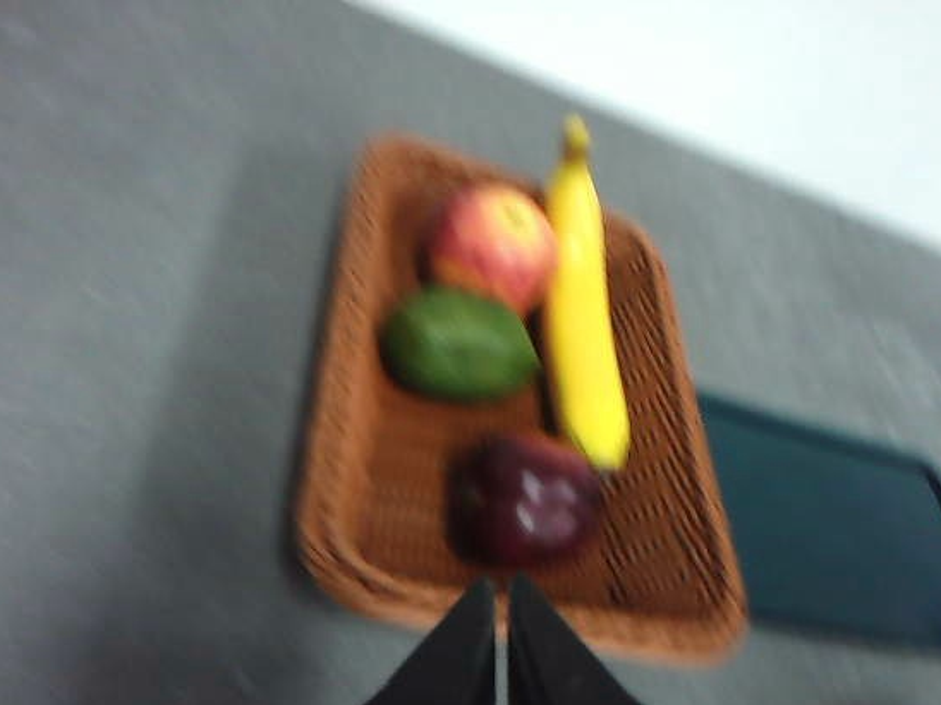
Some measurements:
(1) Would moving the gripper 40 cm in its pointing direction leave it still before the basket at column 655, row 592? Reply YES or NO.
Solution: NO
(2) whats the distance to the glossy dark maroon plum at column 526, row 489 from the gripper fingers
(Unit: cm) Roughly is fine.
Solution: 20
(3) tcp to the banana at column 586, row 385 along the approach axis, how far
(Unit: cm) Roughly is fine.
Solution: 28
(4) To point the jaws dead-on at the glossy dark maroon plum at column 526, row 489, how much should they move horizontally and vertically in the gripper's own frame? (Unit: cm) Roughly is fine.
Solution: right by 1 / down by 7
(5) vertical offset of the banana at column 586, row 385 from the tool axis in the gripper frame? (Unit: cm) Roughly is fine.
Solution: down by 6
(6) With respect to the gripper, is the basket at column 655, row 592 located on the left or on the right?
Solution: right
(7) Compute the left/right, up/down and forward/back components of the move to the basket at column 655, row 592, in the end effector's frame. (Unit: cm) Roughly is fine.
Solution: right by 7 / down by 14 / forward by 21
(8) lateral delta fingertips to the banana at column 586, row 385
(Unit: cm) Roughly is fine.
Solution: right by 4
